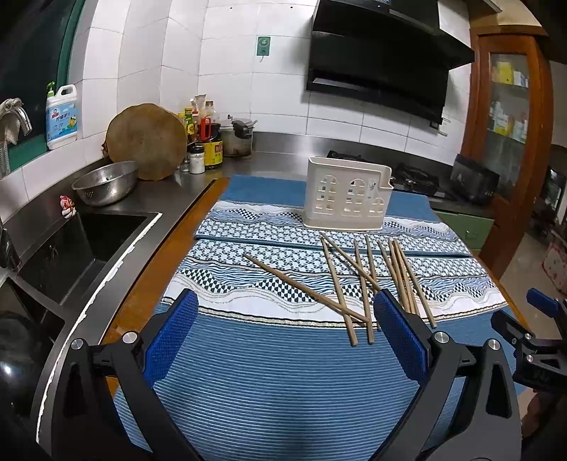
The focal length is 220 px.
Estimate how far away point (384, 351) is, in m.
0.23
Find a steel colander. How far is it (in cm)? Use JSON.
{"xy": [106, 182], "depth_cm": 48.5}
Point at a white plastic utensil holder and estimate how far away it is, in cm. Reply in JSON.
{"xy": [347, 193], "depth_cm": 43.2}
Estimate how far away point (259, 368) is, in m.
0.21
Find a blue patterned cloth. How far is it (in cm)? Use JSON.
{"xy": [269, 382], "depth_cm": 19.7}
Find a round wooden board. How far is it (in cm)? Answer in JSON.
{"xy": [146, 140], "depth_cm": 63.9}
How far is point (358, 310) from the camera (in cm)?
29.2
